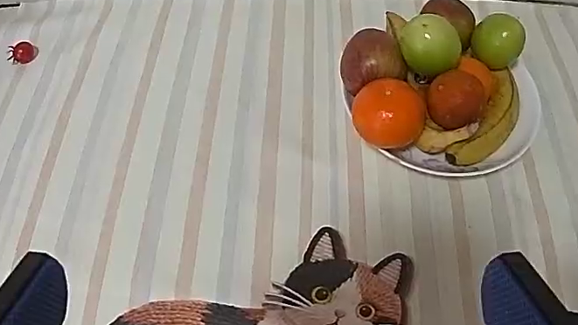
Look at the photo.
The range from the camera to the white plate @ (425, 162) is 48.5 cm.
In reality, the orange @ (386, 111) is 6.4 cm wide.
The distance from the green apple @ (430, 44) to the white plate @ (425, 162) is 11.1 cm.
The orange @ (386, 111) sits 44.7 cm from the camera.
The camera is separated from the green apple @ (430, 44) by 46.1 cm.
